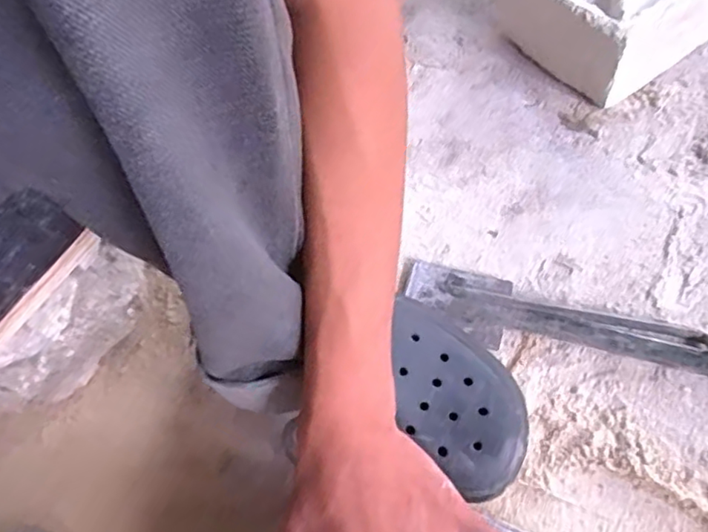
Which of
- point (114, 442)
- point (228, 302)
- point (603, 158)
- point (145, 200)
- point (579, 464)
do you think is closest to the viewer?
point (145, 200)

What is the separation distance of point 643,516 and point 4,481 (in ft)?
1.700

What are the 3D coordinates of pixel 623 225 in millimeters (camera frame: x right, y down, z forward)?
(265, -40, 560)

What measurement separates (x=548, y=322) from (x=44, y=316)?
0.409 meters

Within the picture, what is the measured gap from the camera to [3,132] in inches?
7.68

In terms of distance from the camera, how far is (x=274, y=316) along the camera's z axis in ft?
0.983

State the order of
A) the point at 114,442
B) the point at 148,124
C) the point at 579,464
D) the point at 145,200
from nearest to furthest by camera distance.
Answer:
the point at 148,124 → the point at 145,200 → the point at 579,464 → the point at 114,442

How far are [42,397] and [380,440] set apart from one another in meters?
0.334

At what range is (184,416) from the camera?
20.57 inches

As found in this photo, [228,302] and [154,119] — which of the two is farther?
[228,302]

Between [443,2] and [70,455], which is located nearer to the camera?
[70,455]

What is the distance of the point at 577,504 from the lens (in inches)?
18.48

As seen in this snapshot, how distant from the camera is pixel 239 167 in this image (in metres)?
0.246

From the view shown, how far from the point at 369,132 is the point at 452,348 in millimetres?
229

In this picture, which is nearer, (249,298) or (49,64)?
(49,64)

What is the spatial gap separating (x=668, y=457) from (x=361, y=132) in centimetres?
37.8

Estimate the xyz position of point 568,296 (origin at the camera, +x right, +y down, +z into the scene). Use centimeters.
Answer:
(20.0, 2.8, 53.8)

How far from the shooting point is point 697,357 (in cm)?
48.8

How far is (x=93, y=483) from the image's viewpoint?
0.523 meters

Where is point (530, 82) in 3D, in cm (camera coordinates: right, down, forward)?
(20.6, -21.4, 66.5)

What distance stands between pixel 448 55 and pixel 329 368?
0.490 m

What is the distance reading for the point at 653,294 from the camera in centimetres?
52.5

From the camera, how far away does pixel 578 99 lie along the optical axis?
641 mm
